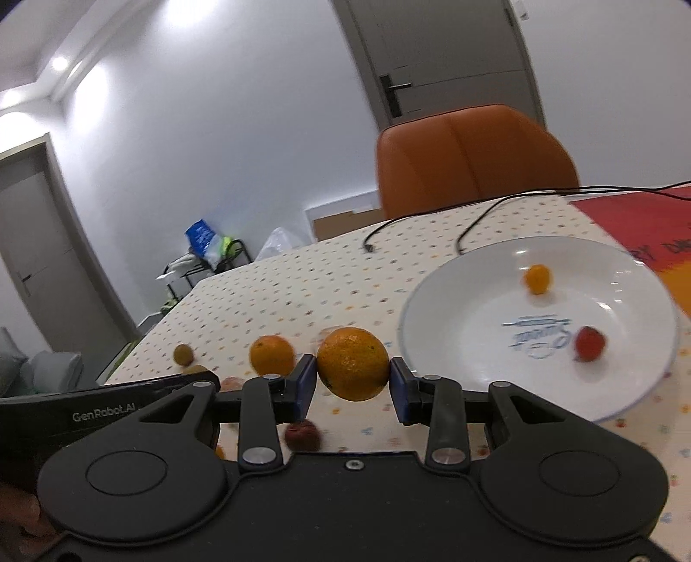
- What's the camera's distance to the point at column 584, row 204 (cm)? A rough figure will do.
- 38cm
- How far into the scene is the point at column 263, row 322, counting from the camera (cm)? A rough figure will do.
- 38cm
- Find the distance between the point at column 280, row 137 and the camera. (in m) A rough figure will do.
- 1.59m
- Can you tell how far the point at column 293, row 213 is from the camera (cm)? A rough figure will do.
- 180cm
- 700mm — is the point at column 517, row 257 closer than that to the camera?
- yes
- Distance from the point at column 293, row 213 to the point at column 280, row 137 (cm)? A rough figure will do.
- 44cm
